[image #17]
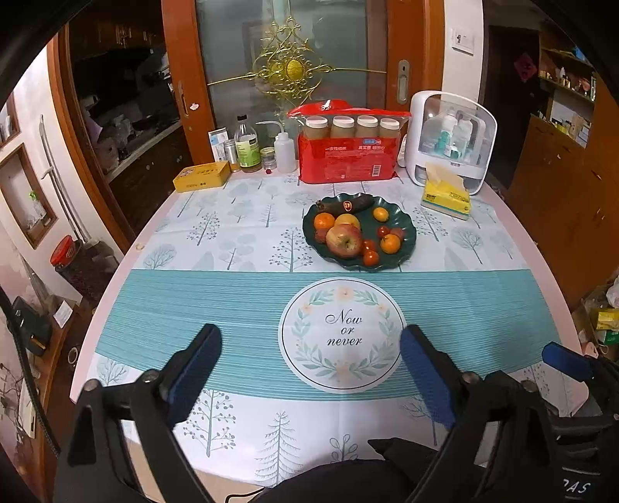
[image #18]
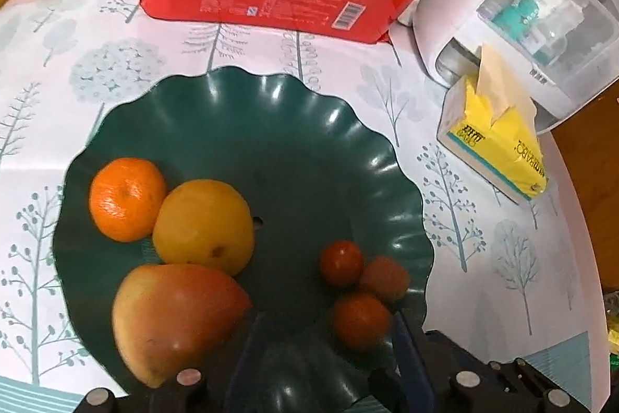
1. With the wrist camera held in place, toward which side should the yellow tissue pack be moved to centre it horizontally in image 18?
left
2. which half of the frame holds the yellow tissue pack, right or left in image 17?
right
